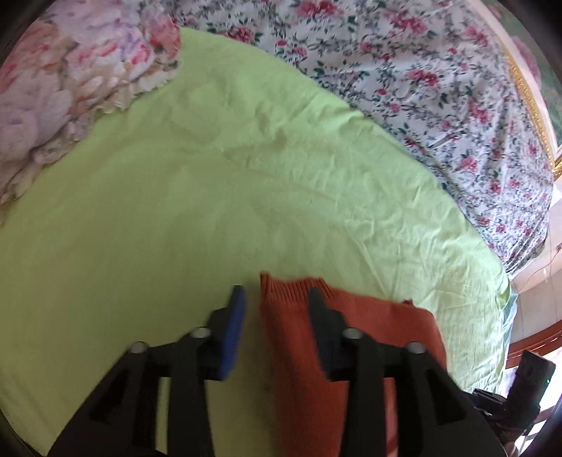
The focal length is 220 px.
Quick one: depth of the spot at pixel (110,342)? I need it in cm. Use a full sentence.
=> The distance between the lens and the spot at pixel (110,342) is 11 cm.
Along the viewing direction, how far away is the spot at pixel (419,213)? I need it in cm. Use a full sentence.
=> The spot at pixel (419,213) sits 31 cm from the camera.
What is the Euclidean distance between the spot at pixel (355,75) and the spot at pixel (287,194)? I need it in cm. Use a full sentence.
=> The Euclidean distance from the spot at pixel (355,75) to the spot at pixel (287,194) measures 20 cm.
What's the spatial distance between the spot at pixel (110,342) and the spot at pixel (419,213)? I need it in cm. Use a full sentence.
=> Going straight from the spot at pixel (110,342) to the spot at pixel (419,213) covers 44 cm.
what is distance of the spot at pixel (450,143) to the camera
I need it in cm. Use a full sentence.
=> Relative to the camera, the spot at pixel (450,143) sits at a depth of 24 cm.
Tell me how far it is between the spot at pixel (256,326) and the spot at pixel (450,143). I need it in cm. Use a full sentence.
=> Between the spot at pixel (256,326) and the spot at pixel (450,143), the distance is 37 cm.
Which is nearer to the camera, would you say: the spot at pixel (287,194) or the spot at pixel (413,201)? Use a full sentence.
=> Comparing the spot at pixel (287,194) with the spot at pixel (413,201), the nearer to the camera is the spot at pixel (287,194).
Can you tell how far the spot at pixel (355,75) is from the camera? I need it in cm. Use a full sentence.
=> Looking through the camera, the spot at pixel (355,75) is about 23 cm away.
